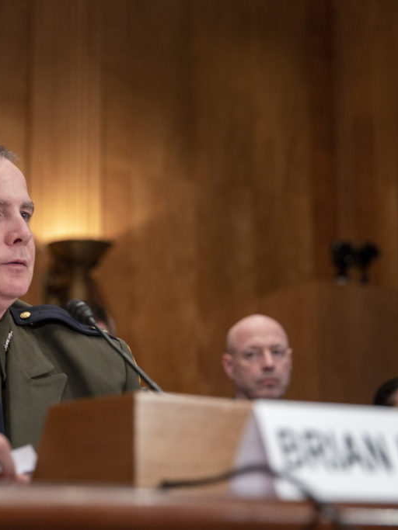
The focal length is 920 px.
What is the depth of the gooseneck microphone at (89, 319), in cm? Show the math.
Edges: (68, 302), (162, 390)
Physical span parallel to the image plane ≈ 24.4 cm
Span in the image = √((162 − 68)² + (390 − 302)²) = 129 px
Distance = focal length × physical span / span in the image = 920 × 24.4 / 129 = 174.0 cm
